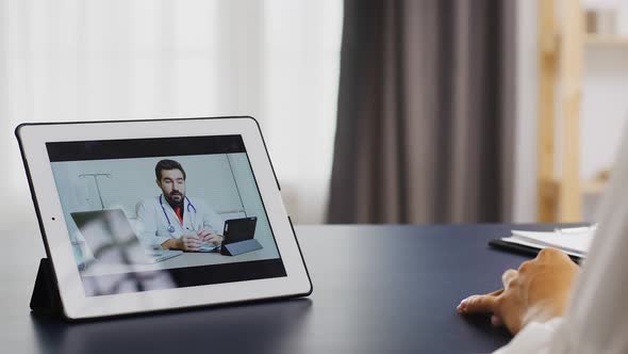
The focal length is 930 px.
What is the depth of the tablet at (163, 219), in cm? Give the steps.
Edges: (35, 282), (312, 282)
Actual span parallel to the image plane ~ 26.5 cm
Span in pixels = 312 - 35 = 277 px
Distance = focal length * actual span / span in pixels = 930 * 26.5 / 277 = 89.0 cm
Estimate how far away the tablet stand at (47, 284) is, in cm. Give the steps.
Edges: (46, 257), (45, 316)
Actual span parallel to the image plane ~ 5.3 cm
Span in pixels = sqrt((46 - 45)**2 + (316 - 257)**2) = 59 px
Distance = focal length * actual span / span in pixels = 930 * 5.3 / 59 = 83.5 cm
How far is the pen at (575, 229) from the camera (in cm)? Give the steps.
Edges: (555, 231), (596, 226)
Actual span parallel to the image plane ~ 5.9 cm
Span in pixels = sqrt((596 - 555)**2 + (231 - 226)**2) = 41 px
Distance = focal length * actual span / span in pixels = 930 * 5.9 / 41 = 133.8 cm
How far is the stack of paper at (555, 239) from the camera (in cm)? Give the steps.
Edges: (501, 239), (594, 233)
Actual span parallel to the image plane ~ 12.3 cm
Span in pixels = sqrt((594 - 501)**2 + (239 - 233)**2) = 93 px
Distance = focal length * actual span / span in pixels = 930 * 12.3 / 93 = 123.0 cm
